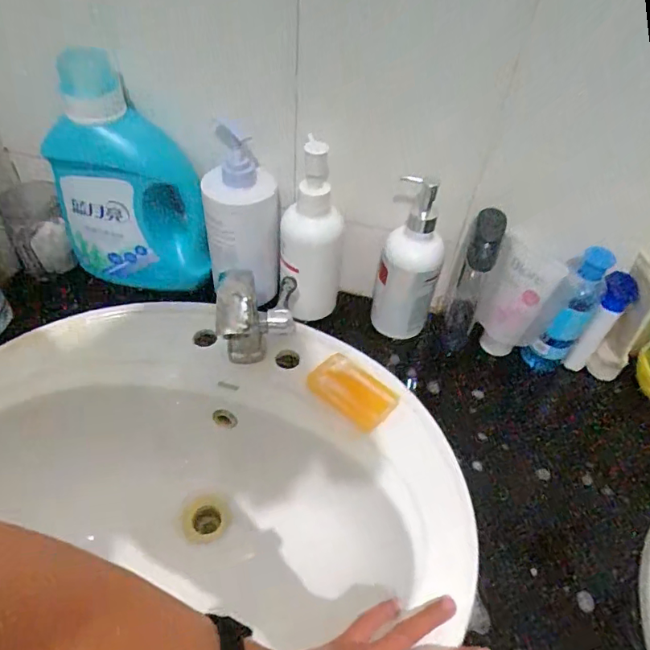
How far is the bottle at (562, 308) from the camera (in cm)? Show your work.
Edge pixels: (606, 248), (532, 370)
Real size ≈ 16.1 cm
Size in the image = √((606 - 532)² + (370 - 248)²) = 143 px
Focal length ≈ 500 px
Distance = focal length · real size / size in the image = 500 · 16.1 / 143 = 56.3 cm
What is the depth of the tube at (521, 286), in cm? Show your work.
Edge pixels: (548, 251), (481, 348)
Real size ≈ 13.5 cm
Size in the image = √((548 - 481)² + (348 - 251)²) = 118 px
Distance = focal length · real size / size in the image = 500 · 13.5 / 118 = 57.2 cm
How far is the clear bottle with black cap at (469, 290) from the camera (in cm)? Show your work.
Edge pixels: (494, 207), (445, 356)
Real size ≈ 17.8 cm
Size in the image = √((494 - 445)² + (356 - 207)²) = 157 px
Distance = focal length · real size / size in the image = 500 · 17.8 / 157 = 56.7 cm
